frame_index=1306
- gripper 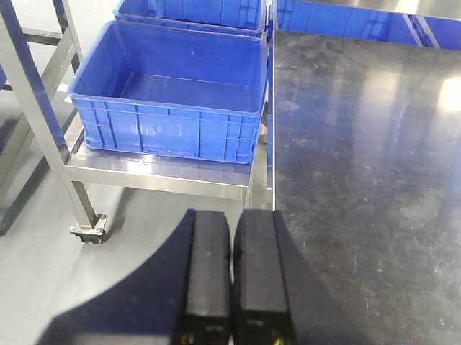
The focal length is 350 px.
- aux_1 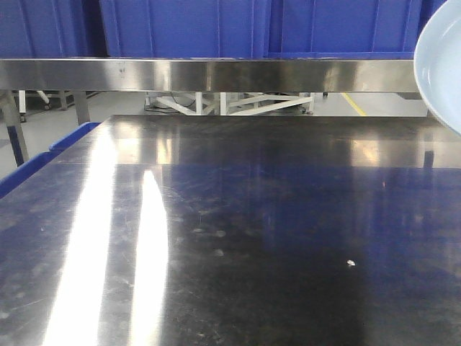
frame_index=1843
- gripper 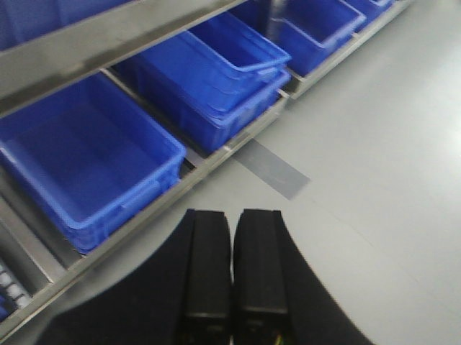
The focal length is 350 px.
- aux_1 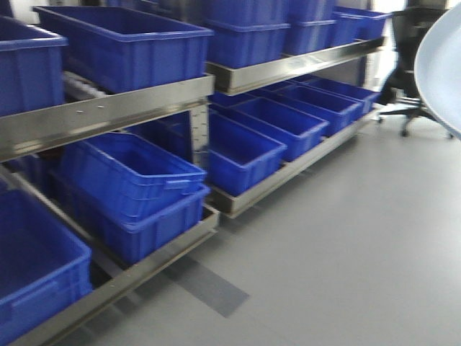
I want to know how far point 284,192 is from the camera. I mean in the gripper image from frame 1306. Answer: Close to 0.336 meters.
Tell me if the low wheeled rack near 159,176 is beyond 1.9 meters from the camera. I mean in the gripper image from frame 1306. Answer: no
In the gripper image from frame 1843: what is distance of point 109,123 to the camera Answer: I'd estimate 1.117 meters.
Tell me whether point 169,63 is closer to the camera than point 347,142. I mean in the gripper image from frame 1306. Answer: no
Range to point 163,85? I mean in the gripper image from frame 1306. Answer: Looks like 1.038 meters.
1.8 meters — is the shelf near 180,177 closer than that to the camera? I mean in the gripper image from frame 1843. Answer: yes
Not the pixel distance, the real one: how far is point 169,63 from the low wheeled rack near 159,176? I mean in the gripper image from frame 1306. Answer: It's about 0.382 meters.
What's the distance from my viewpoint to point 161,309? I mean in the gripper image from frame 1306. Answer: 0.068 meters.
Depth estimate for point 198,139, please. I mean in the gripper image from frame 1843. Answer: Depth: 1.093 meters.
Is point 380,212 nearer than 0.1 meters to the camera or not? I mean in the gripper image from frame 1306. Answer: no
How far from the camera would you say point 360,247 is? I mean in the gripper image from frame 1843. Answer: The depth is 1.219 meters.
